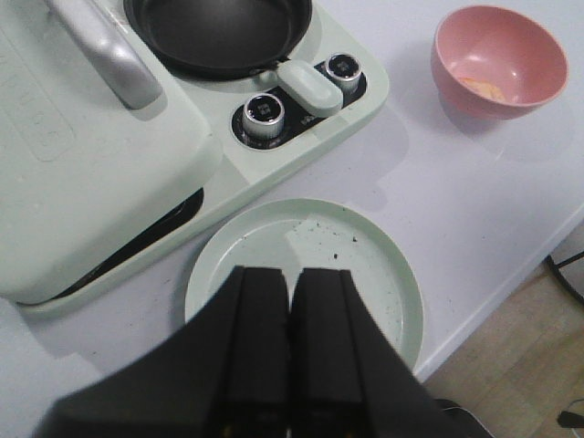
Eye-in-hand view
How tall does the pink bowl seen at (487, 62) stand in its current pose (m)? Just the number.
0.060
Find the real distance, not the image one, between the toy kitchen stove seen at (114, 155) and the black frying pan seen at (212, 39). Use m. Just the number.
0.188
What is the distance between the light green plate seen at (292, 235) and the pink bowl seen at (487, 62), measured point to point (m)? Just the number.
0.300
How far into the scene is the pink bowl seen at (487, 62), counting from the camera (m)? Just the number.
0.493
